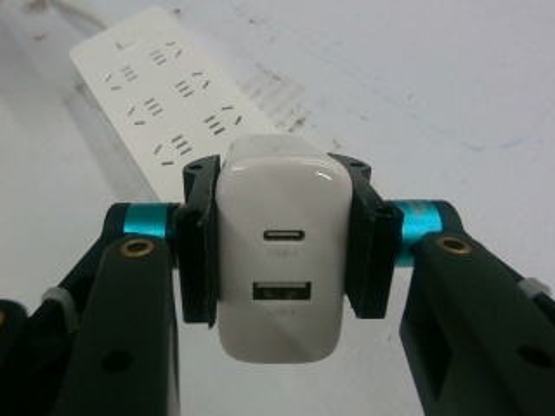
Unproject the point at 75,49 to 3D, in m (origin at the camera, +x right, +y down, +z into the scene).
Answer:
(-0.162, -0.128, 0.288)

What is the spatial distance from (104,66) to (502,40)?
304 millimetres

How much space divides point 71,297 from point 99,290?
0.044 ft

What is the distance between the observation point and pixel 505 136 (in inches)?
10.33

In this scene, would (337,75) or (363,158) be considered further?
(337,75)

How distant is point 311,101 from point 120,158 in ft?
0.488

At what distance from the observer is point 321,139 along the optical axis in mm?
269

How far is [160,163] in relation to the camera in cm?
23.1

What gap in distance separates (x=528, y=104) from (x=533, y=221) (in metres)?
0.091

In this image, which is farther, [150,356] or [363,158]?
[363,158]

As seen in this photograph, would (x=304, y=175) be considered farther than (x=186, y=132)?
No

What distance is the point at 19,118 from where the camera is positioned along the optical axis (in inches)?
11.65

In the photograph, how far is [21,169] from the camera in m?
0.272

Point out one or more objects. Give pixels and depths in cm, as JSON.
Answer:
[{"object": "white charger", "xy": [283, 248], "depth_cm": 9.5}, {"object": "power strip", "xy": [162, 96], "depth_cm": 25.7}]

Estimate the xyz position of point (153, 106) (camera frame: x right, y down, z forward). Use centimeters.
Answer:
(-8.6, -7.0, 25.4)

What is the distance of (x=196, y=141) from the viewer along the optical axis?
0.237m

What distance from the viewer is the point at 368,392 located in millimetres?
194

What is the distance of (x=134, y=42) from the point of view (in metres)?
0.285
